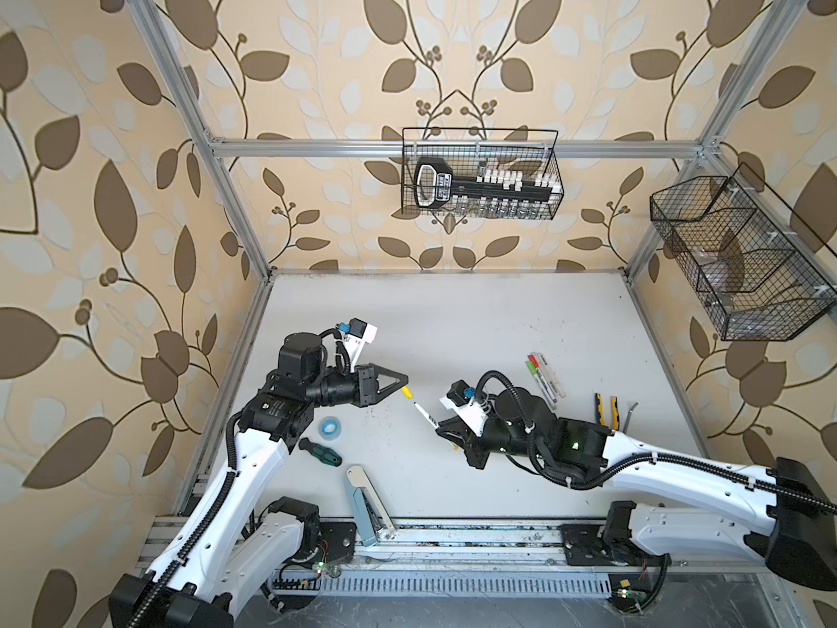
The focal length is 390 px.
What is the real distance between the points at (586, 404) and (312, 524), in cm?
66.2
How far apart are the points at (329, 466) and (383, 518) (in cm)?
17.2
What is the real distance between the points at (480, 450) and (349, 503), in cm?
32.5
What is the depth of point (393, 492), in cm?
82.0
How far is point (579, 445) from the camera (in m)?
0.544
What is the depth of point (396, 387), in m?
0.683
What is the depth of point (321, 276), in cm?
124.7
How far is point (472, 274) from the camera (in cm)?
125.0
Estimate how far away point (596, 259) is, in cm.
124.4
